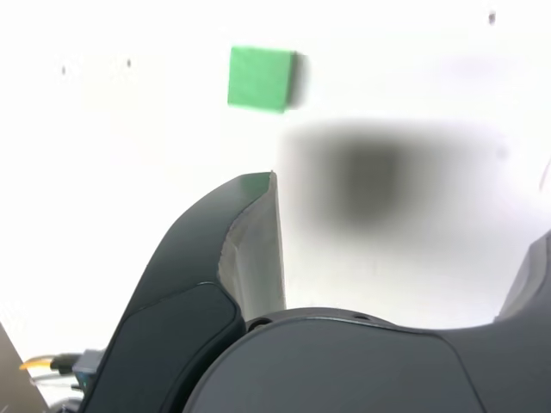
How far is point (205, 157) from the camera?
28.9 centimetres

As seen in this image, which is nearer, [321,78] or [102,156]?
[321,78]

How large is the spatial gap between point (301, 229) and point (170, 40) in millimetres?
188

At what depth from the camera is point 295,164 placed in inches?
11.09

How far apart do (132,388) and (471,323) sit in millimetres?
363

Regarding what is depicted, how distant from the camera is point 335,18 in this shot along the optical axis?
0.232 metres

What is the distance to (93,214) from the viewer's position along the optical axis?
13.02 inches

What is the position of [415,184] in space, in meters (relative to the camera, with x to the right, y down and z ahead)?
(0.118, -0.019, 0.276)

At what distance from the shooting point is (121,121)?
285 mm

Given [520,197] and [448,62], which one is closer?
[448,62]

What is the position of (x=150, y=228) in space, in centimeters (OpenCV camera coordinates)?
(-12.0, 2.1, 32.9)

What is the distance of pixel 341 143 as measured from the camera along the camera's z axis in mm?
269

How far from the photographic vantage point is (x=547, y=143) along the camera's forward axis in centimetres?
24.9

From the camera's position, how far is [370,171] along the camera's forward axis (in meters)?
0.276

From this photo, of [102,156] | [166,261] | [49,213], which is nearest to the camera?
[166,261]

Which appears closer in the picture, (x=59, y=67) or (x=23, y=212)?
(x=59, y=67)

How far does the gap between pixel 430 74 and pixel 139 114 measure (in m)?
0.228

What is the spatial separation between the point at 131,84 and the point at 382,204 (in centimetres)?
23.1

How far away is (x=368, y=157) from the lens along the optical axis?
27.1 cm

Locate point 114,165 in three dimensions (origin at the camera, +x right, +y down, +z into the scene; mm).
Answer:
(-143, -38, 304)

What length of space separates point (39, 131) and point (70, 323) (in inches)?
9.47

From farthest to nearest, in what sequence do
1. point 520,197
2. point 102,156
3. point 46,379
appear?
point 46,379 → point 102,156 → point 520,197

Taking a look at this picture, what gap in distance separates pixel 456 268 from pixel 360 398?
302 millimetres
